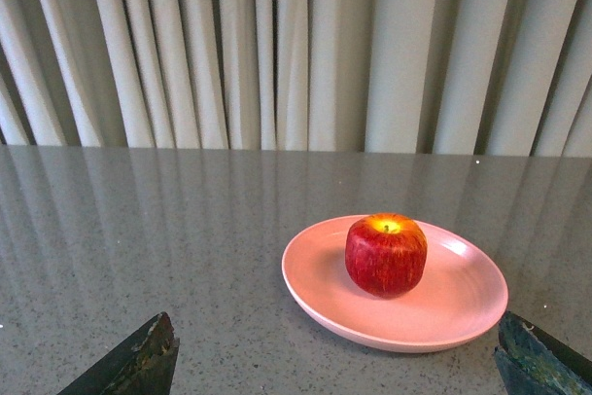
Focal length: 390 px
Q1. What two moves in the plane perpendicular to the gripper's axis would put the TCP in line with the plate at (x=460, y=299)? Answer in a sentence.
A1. The sideways and vertical offset from the gripper's axis to the plate at (x=460, y=299) is 13.5 cm right and 14.6 cm down.

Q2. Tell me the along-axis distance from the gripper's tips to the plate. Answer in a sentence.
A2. Along the tool axis, the plate sits beyond the tool tip by 18.6 cm.

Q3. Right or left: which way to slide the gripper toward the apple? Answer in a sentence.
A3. Relative to the end effector, the apple falls on the right.

